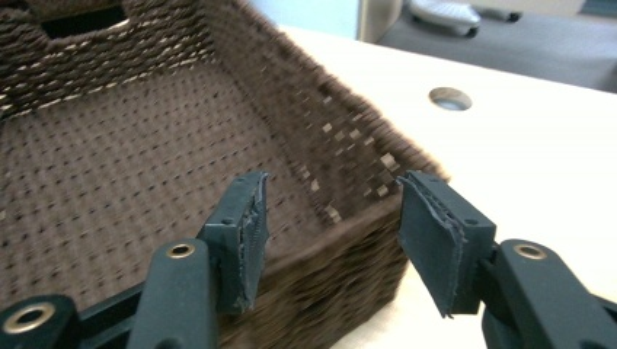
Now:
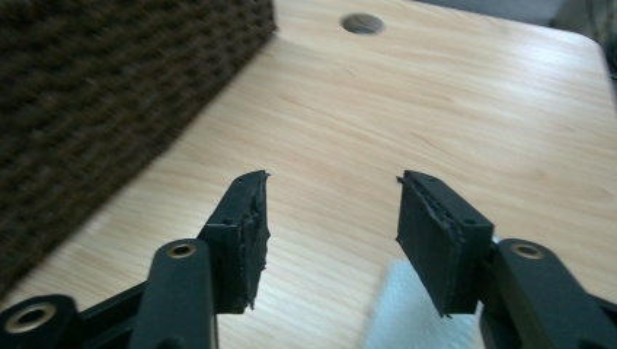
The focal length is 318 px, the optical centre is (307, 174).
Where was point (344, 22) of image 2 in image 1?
[432, 97]
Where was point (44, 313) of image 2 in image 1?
on the gripper
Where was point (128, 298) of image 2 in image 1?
on the gripper
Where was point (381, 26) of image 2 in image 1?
[468, 101]
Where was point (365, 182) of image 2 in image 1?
hidden
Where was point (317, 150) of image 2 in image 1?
hidden
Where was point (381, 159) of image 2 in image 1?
hidden
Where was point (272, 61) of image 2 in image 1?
hidden
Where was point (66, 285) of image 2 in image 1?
out of view
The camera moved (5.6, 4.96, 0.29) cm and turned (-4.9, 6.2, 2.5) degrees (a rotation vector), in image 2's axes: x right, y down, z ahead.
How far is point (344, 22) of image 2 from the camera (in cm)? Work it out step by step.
In image 1: (432, 97)
Lens distortion: small
Without the rotation = (432, 97) rotated by (4.9, -6.2, -2.5) degrees = (392, 66)
Shift in x = 392 - 344 = 48 px
Pixels from centre = 392 - 307 = 85 px
Depth = (focal length * move right - pixels from centre * move ahead) / shift = (318 * 5.6 - 85 * 0.29) / 48 = (1780.8 - 24.65) / 48 = 1756.15 / 48 = 36.6 cm
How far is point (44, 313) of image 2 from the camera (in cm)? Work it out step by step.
In image 1: it moves with the camera, so can't triangulate
Depth by eye: about 5.3 cm
